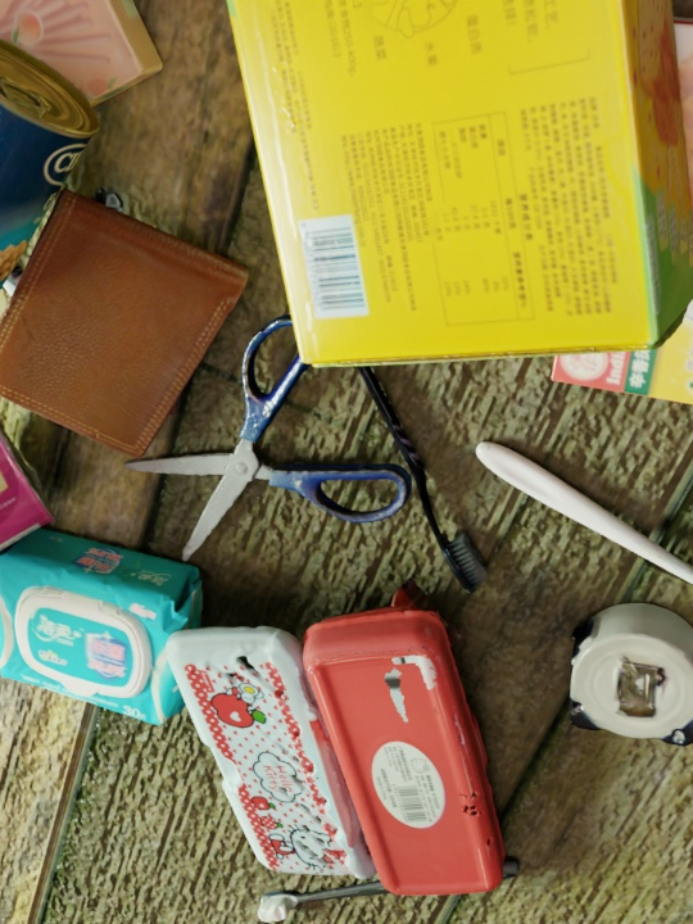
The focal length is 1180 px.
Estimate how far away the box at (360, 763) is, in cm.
65.1
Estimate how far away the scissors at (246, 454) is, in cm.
61.5
